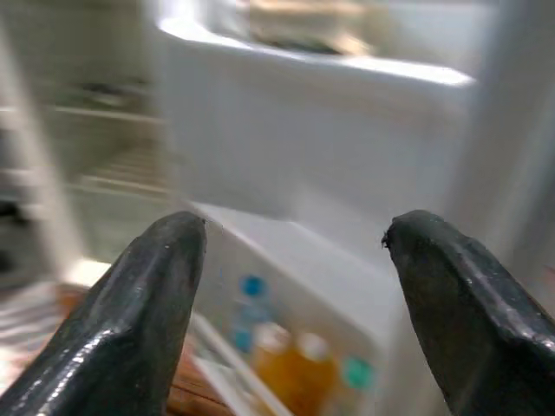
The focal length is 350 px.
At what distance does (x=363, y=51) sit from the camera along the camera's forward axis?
241 millimetres

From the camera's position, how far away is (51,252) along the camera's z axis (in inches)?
32.04

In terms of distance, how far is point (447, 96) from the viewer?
205 millimetres

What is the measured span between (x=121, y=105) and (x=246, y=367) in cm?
61.6

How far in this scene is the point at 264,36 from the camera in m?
0.301

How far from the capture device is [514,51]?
16.9cm

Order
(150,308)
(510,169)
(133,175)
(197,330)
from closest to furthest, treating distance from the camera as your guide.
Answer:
(150,308)
(510,169)
(197,330)
(133,175)

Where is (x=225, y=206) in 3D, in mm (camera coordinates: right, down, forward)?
(-67, 1, 453)

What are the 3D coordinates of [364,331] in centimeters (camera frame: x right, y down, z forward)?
(7.5, 10.8, 30.1)

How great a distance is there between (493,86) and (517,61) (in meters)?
0.015

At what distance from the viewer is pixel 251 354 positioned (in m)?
0.506

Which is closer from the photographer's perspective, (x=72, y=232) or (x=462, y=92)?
(x=462, y=92)

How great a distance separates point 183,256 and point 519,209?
7.77 inches

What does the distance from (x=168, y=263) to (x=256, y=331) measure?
456mm

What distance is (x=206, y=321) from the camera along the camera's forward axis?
0.560 metres

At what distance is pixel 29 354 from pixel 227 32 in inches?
40.33

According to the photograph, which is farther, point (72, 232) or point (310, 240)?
point (72, 232)

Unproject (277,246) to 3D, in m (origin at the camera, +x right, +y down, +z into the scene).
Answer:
(0.000, 0.045, 0.393)

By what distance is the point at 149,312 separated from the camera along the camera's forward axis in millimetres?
61

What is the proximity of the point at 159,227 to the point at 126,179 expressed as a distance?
796mm

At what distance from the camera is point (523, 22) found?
0.537 ft

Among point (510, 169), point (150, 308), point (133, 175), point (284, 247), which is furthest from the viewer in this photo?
point (133, 175)

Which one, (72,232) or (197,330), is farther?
(72,232)
